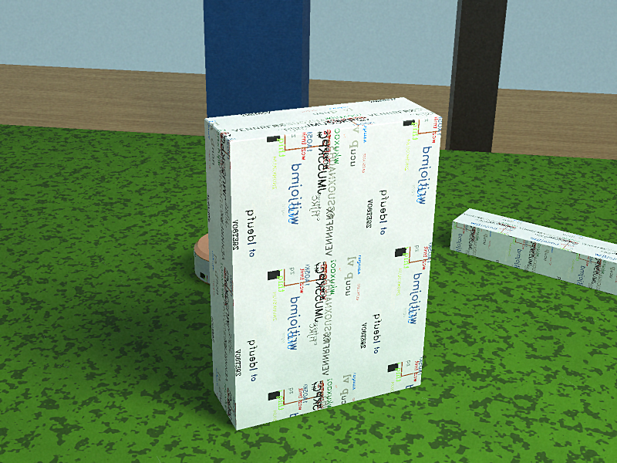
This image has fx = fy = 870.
Which is farther away in this picture, the box at (318, 254) or point (598, 187)?
[a] the box at (318, 254)
[b] point (598, 187)
b
Which is farther away in this picture, point (200, 156) or point (389, 171)?
[a] point (389, 171)
[b] point (200, 156)
b
Which is farther away in this picture, point (379, 301) or point (254, 143)?
[a] point (379, 301)
[b] point (254, 143)
a
Between point (200, 156) and the box at (318, 254), how far is it?
[a] 47.0 inches
[b] 25.9 inches
[c] 85.2 inches
[d] 14.3 inches
b
How far from the camera would you say point (312, 257) is?
[a] 7.0 inches
[b] 48.2 inches
[c] 13.3 inches
[d] 25.4 inches
d
Where along the depth axis is point (247, 391), counting from the camera?
[a] 7.9 inches
[b] 4.3 inches
[c] 26.3 inches
[d] 14.4 inches
c
Distance, point (312, 257) to point (389, 171)?
[a] 1.6 inches
[b] 0.4 inches
[c] 0.8 inches
[d] 3.4 inches
d
